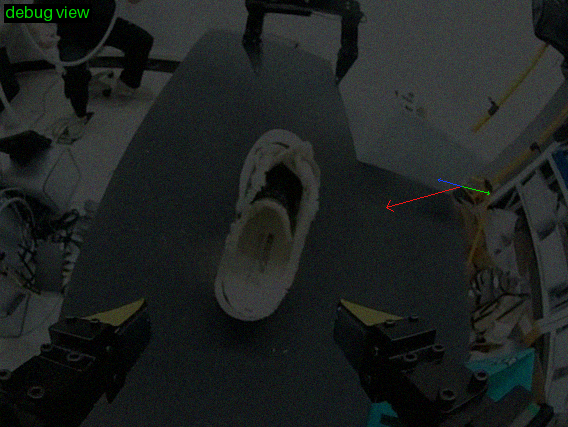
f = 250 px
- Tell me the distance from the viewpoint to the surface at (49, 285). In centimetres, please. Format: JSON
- {"result_cm": 61.2}
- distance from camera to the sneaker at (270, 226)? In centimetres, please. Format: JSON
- {"result_cm": 30.3}
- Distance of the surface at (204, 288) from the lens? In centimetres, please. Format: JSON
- {"result_cm": 26.8}
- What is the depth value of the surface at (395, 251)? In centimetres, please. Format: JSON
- {"result_cm": 39.0}
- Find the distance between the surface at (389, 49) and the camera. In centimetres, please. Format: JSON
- {"result_cm": 57.5}
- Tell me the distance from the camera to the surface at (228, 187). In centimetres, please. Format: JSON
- {"result_cm": 34.0}
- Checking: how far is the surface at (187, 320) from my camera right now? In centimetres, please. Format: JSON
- {"result_cm": 24.4}
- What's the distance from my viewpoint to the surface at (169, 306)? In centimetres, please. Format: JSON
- {"result_cm": 24.4}
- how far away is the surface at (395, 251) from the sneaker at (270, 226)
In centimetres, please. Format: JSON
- {"result_cm": 22.6}
